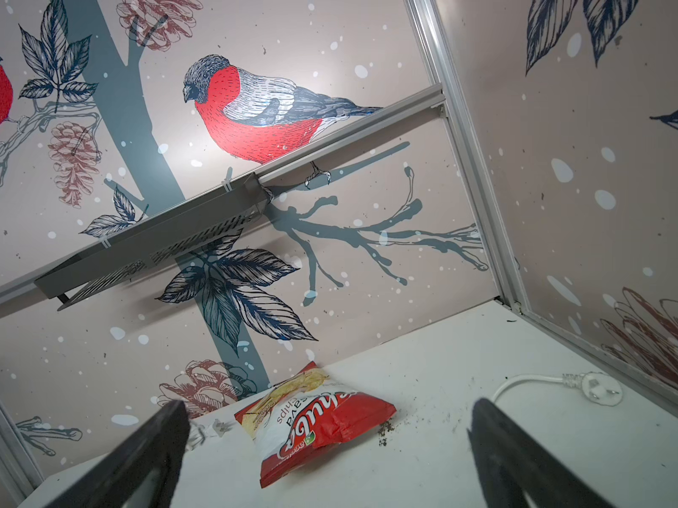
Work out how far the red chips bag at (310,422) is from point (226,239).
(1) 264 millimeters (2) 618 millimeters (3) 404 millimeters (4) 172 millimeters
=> 3
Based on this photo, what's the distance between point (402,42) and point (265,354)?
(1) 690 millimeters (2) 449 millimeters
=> 1
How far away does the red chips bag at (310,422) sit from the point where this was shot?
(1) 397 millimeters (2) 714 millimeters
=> 1
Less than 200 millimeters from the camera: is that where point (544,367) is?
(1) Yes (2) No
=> 2
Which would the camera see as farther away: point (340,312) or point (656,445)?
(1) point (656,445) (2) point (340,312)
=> 2
